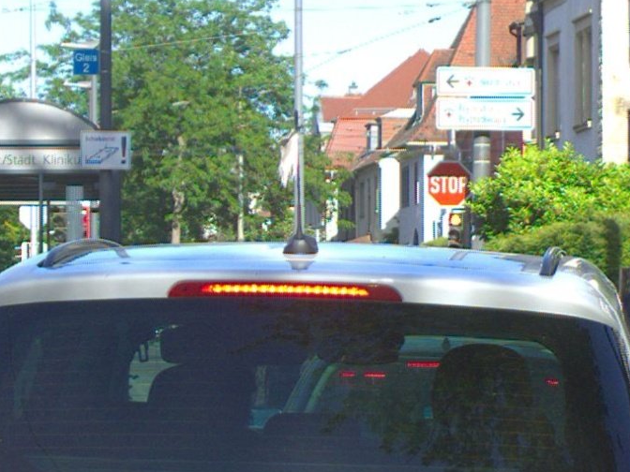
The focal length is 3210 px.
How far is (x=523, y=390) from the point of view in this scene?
5.96 metres

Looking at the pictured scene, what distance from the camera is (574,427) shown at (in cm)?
605

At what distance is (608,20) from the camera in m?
70.3

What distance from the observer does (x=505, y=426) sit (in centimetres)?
597

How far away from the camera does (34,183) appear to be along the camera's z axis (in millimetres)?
35451

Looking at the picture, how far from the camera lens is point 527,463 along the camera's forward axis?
6019mm

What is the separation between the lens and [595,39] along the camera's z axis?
7171 centimetres

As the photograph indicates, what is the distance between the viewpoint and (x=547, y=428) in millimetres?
6151

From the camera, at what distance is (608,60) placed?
70.5 metres

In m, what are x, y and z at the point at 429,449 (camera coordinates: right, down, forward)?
(0.21, 0.39, 5.97)
